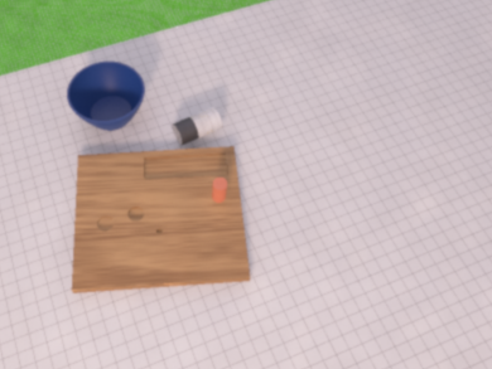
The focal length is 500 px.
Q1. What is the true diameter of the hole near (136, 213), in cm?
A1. 1.7

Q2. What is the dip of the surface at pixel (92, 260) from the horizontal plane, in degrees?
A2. 0

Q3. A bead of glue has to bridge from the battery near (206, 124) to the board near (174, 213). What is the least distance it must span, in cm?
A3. 0.5

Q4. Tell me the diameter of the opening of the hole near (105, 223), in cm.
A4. 1.7

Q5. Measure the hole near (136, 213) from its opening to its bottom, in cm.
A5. 0.5

